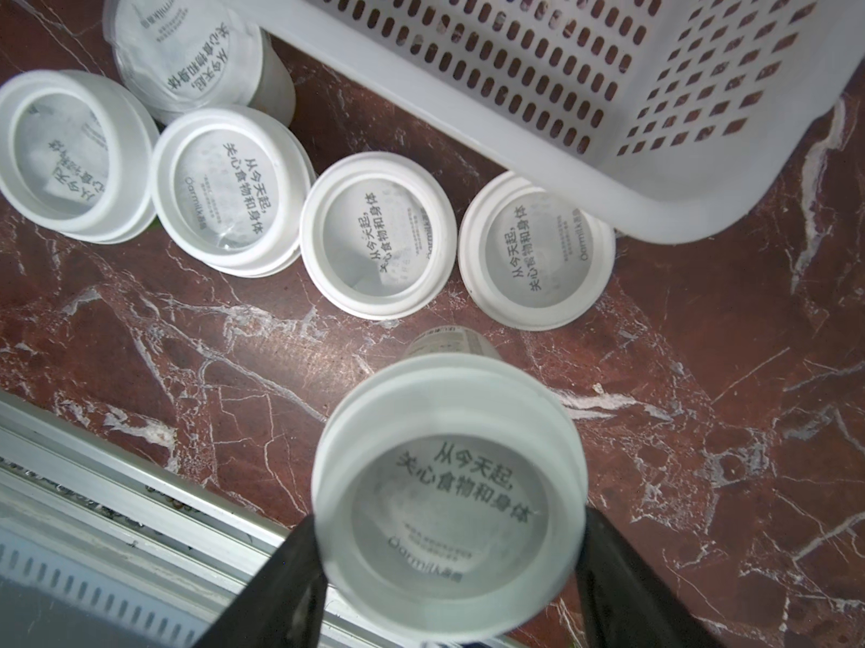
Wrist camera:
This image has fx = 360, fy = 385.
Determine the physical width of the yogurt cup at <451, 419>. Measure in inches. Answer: It's about 2.6 in across.
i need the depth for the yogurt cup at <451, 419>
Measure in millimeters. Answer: Close to 77 mm.
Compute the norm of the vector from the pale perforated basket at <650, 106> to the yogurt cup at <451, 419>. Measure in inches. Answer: Around 8.2 in, point to point.
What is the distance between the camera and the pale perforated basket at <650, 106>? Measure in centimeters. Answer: Somewhere near 20.1 cm.
